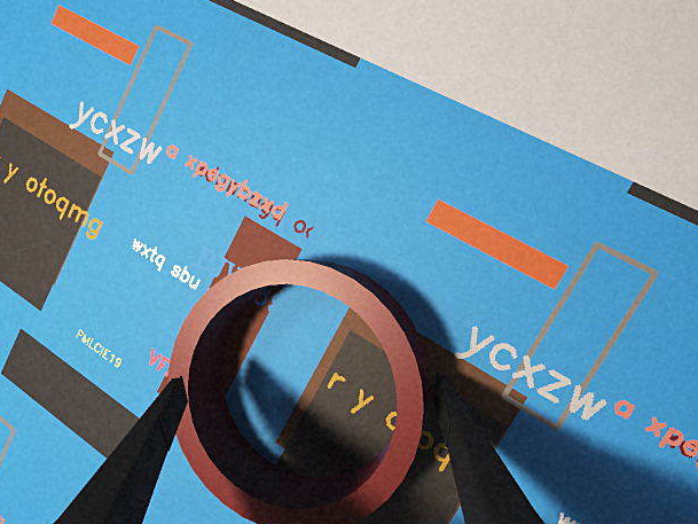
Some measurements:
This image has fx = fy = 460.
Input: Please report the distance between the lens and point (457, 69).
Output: 16.6 cm
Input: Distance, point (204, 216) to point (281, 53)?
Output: 7.2 cm
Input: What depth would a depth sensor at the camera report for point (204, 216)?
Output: 19.1 cm
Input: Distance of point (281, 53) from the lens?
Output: 18.3 cm
